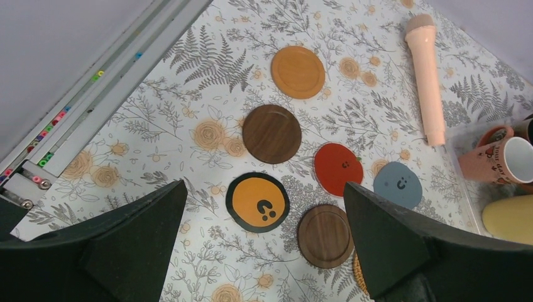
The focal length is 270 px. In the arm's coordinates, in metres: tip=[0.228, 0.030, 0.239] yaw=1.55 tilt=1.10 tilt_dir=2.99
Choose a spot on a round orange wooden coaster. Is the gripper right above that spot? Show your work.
Round orange wooden coaster: pixel (298, 73)
Spot straight below the gripper: (225, 202)
Offset right in the image ≈ 0.110 m
Offset up in the image ≈ 0.203 m
Image right, in the arm's axes = (cos(yaw), sin(yaw)) = (cos(1.55), sin(1.55)) = (0.021, 1.000)
Image up, in the arm's axes = (-sin(yaw), cos(yaw)) = (-1.000, 0.021)
Move = offset right × image right + offset up × image up = 0.110 × (0.021, 1.000) + 0.203 × (-1.000, 0.021) = (-0.201, 0.114) m
New position = tip + move = (0.228, 0.030) + (-0.201, 0.114) = (0.027, 0.144) m
Length of the move = √((-0.201)² + 0.114²) = 0.231 m
Lined up (within 0.02 m)? 0.231 ≥ 0.02, so no
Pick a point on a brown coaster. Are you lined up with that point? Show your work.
Brown coaster: pixel (271, 127)
Spot straight below the gripper: (225, 202)
Offset right in the image ≈ 0.064 m
Offset up in the image ≈ 0.110 m
Image right, in the arm's axes = (cos(yaw), sin(yaw)) = (cos(1.55), sin(1.55)) = (0.021, 1.000)
Image up, in the arm's axes = (-sin(yaw), cos(yaw)) = (-1.000, 0.021)
Move = offset right × image right + offset up × image up = 0.064 × (0.021, 1.000) + 0.110 × (-1.000, 0.021) = (-0.109, 0.066) m
New position = tip + move = (0.228, 0.030) + (-0.109, 0.066) = (0.119, 0.096) m
Length of the move = √((-0.109)² + 0.066²) = 0.127 m
Lined up (within 0.02 m)? 0.127 ≥ 0.02, so no
